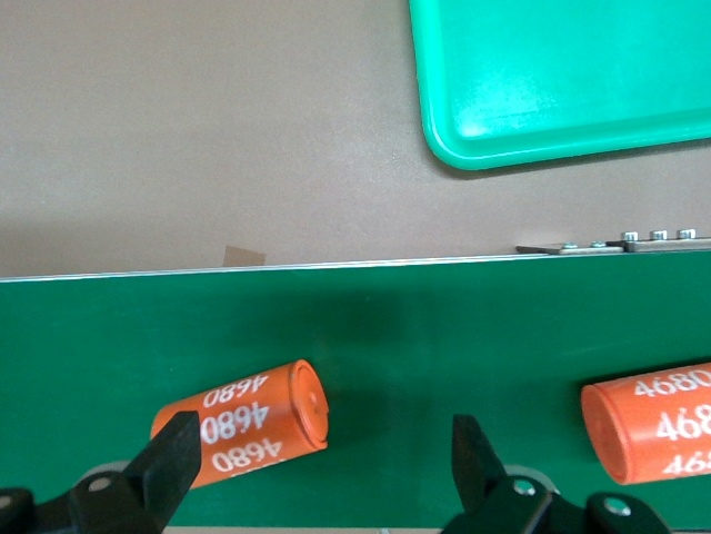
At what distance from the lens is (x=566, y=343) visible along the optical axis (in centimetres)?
22.4

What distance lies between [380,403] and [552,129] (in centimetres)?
20.4

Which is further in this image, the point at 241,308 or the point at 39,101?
the point at 39,101

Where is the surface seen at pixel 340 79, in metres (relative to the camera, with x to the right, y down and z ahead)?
(-0.012, -0.127, 0.287)

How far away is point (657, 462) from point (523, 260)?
106 millimetres

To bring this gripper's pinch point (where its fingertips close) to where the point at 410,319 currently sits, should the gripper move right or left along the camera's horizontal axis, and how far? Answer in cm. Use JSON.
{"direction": "right", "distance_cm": 3.9}

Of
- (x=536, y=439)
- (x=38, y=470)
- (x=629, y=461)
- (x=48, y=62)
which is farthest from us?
(x=48, y=62)

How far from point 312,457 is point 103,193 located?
236 millimetres

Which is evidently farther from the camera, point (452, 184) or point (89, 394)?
point (452, 184)

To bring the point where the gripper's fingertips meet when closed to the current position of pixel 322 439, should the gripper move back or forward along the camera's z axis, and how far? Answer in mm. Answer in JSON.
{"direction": "forward", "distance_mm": 46}

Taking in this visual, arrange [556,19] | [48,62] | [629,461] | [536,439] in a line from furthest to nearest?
[48,62]
[556,19]
[536,439]
[629,461]

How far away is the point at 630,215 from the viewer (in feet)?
0.921

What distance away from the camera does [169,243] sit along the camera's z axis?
1.012ft

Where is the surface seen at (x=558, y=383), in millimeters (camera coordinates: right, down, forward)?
(106, 60, 226)

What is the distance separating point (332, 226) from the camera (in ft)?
0.977

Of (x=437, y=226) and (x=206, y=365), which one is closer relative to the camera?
(x=206, y=365)

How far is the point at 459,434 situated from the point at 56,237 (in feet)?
1.053

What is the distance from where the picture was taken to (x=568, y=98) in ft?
0.905

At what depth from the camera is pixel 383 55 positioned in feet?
0.929

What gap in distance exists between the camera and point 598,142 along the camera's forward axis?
0.258 metres

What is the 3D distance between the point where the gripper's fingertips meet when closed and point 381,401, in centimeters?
7.4

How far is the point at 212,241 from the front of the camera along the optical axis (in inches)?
12.04

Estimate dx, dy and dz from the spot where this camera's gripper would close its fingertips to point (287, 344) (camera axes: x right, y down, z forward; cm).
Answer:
(-2.8, -1.9, 7.0)

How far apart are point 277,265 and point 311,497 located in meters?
0.149

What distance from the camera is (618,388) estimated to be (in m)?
0.204

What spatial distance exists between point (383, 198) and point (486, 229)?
0.236ft

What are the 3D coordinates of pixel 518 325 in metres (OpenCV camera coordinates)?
(0.084, 0.030, 0.225)
